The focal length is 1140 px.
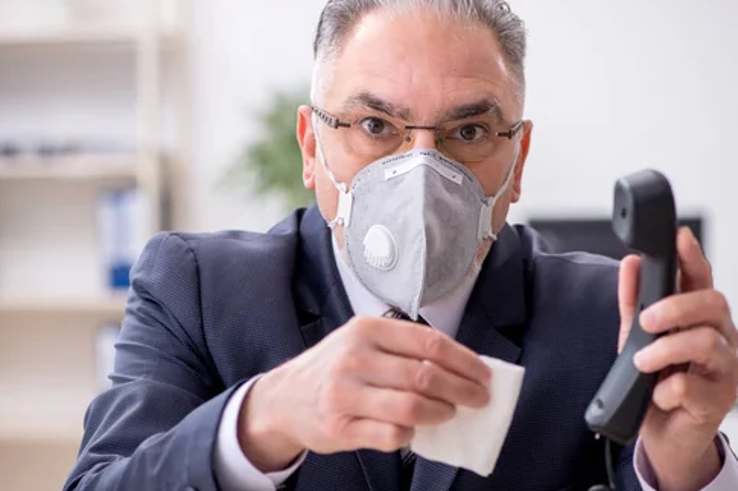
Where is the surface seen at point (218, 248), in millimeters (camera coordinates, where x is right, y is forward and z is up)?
(-194, 1462, -4)

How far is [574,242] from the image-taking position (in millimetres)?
3082

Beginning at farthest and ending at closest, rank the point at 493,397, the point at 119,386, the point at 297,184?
the point at 297,184, the point at 119,386, the point at 493,397

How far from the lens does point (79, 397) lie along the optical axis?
4.40 m

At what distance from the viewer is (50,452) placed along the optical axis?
14.6ft

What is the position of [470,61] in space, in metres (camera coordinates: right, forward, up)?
(0.12, 1.30, 0.21)

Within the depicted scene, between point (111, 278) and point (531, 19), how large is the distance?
1.81 m

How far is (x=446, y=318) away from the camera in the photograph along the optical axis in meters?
1.43

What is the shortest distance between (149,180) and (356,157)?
2770 mm

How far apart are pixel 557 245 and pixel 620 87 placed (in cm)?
139

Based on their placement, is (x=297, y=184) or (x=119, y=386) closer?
(x=119, y=386)

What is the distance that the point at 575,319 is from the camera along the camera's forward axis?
1.42m

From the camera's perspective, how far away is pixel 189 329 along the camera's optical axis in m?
1.38

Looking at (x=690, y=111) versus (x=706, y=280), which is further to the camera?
(x=690, y=111)

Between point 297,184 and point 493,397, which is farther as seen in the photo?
point 297,184

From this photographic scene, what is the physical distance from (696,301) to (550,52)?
3.33 meters

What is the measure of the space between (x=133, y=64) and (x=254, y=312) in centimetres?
315

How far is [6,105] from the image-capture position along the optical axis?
437cm

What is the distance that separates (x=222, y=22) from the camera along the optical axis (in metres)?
4.32

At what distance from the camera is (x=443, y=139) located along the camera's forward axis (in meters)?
1.30

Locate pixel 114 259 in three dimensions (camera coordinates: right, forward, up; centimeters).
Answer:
(-91, 406, -5)

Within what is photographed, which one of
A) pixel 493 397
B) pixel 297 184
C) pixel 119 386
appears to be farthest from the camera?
pixel 297 184

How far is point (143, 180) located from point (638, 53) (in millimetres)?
1877
